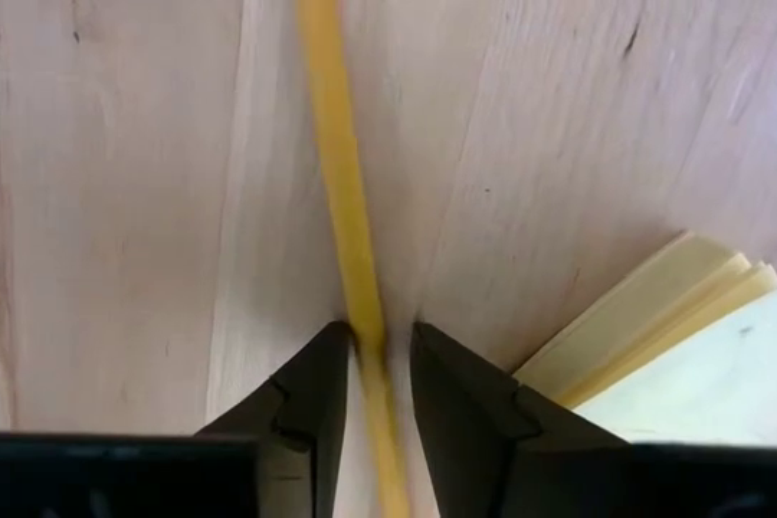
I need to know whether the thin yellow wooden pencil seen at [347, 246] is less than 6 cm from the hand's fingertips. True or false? true
